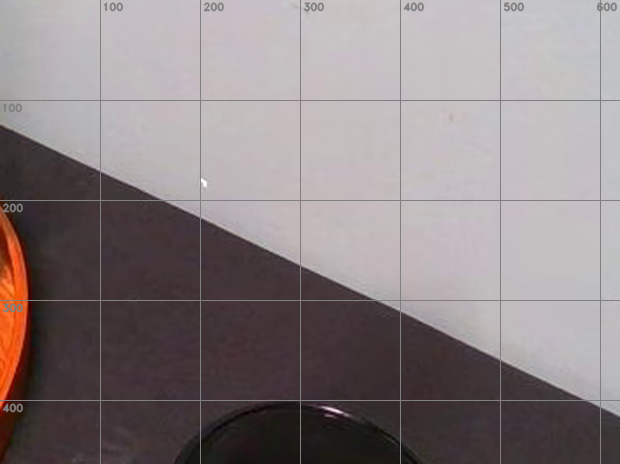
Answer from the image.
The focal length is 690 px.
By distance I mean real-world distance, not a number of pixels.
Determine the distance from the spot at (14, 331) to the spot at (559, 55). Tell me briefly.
roughly 21.5cm
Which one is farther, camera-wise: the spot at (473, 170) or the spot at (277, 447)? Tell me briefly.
Looks like the spot at (473, 170).
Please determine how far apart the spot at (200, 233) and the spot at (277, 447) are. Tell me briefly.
Approximately 17.3cm.
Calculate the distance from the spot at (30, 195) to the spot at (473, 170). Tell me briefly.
About 21.0cm, straight-line.
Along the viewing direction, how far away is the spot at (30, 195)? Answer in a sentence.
That's 33.8cm.
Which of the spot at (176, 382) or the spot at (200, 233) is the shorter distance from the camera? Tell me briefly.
Should be the spot at (176, 382).
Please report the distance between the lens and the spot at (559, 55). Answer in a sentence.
I'd estimate 25.4cm.
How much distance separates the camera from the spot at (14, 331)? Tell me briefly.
Looks like 23.8cm.
